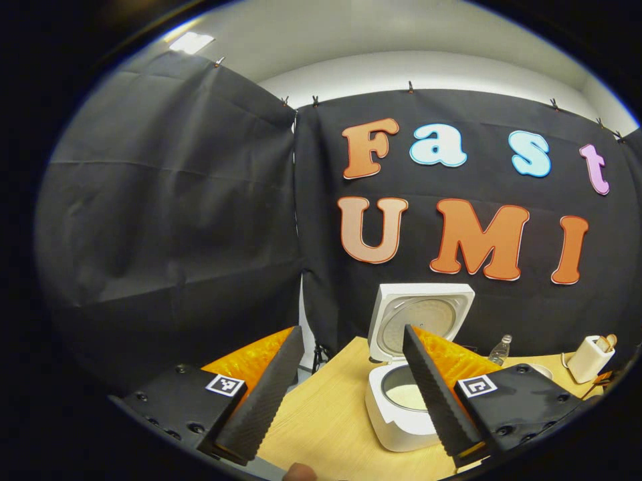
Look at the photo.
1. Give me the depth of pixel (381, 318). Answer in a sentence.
In camera coordinates, pixel (381, 318) has a depth of 36.1cm.
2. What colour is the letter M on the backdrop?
Orange
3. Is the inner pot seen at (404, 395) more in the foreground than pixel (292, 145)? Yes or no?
Yes
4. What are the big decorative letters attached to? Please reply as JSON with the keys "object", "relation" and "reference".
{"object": "big decorative letters", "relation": "on", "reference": "black curtain"}
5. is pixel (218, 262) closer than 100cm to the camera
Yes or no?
Yes
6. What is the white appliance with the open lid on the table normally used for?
It looks like a rice cooker, which is normally used for cooking rice.
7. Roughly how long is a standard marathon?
A standard marathon is about 42.2 kilometres long.
